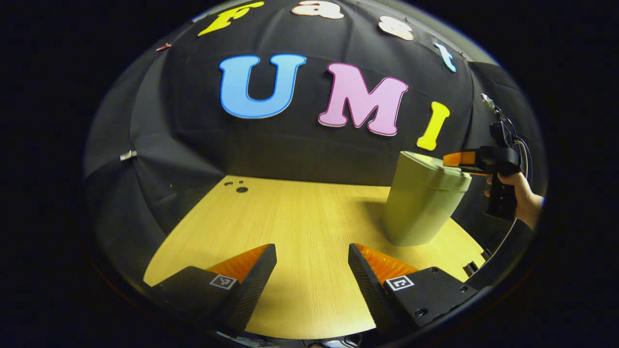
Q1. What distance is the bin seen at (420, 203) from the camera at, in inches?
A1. Around 11.9 in.

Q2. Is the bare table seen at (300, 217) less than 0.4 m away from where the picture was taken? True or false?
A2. False.

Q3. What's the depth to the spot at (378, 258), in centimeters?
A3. Around 10.7 cm.

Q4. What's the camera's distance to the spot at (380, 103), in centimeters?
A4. Around 51.2 cm.

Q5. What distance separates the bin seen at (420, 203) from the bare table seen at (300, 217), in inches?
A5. Around 14.8 in.

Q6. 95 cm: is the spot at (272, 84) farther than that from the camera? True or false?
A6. False.

